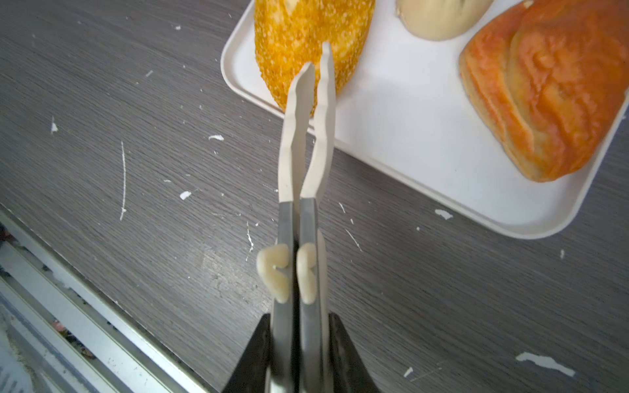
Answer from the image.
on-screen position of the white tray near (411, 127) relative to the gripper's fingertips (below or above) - Above
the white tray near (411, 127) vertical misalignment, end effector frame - Up: 2.1 in
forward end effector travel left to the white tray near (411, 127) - 5.1 in
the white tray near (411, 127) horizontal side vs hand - Right
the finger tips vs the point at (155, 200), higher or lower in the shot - Lower
